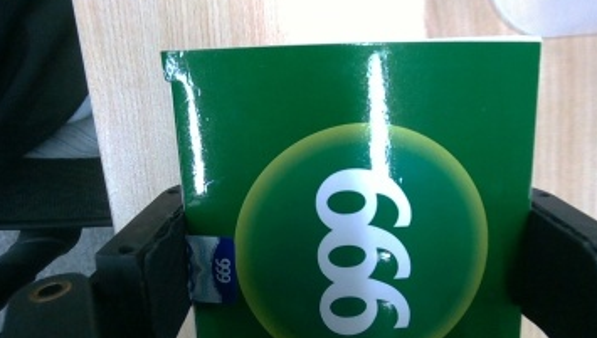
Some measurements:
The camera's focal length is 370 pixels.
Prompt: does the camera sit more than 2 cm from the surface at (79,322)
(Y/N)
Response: Y

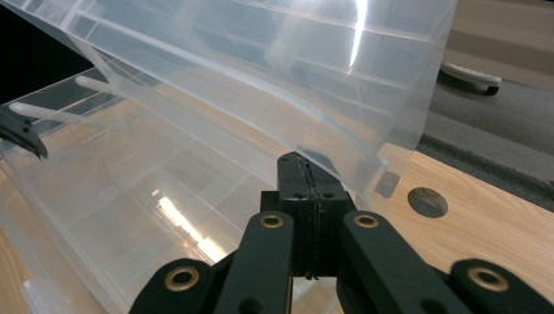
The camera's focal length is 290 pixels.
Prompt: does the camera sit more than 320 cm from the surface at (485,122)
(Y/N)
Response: N

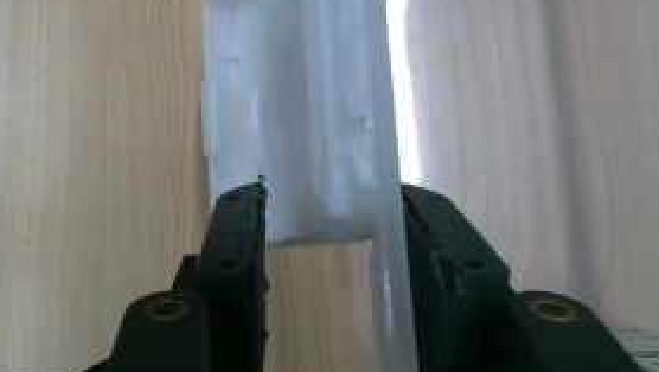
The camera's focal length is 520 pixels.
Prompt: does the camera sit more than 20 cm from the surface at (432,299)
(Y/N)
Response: N

